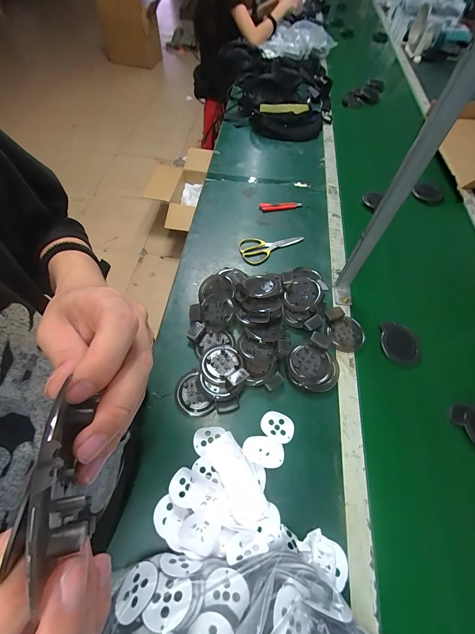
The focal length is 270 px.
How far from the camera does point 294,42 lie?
1198 mm

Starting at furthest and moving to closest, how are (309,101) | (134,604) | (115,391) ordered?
(309,101) > (134,604) > (115,391)

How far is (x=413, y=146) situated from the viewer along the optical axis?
1.356 ft

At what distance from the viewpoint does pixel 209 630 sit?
13.58 inches

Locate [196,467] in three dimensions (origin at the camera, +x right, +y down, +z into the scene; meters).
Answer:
(-0.070, 0.256, 0.460)

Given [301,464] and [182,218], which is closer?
[301,464]

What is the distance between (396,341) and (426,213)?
1.626 ft

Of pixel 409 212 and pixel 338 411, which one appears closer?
pixel 338 411

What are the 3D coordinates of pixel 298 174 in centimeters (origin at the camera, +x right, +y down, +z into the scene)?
(20.6, -48.0, 90.6)

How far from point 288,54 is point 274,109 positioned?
0.380 m

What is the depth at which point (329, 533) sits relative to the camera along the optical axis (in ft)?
1.424

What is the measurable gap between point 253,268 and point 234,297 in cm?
11.8

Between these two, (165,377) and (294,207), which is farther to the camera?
(294,207)

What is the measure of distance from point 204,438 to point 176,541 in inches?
5.99

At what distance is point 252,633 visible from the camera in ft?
1.007

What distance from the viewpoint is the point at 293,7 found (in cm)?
124.7

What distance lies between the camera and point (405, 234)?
0.852 metres

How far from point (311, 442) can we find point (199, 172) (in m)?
1.655

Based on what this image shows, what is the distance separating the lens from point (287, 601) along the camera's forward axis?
13.83 inches

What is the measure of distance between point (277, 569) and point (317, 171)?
3.442 feet

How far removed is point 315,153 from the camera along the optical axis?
3.240 feet

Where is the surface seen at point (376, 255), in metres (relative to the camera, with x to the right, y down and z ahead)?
(0.460, -0.203, 0.892)

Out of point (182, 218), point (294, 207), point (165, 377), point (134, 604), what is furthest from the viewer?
point (182, 218)
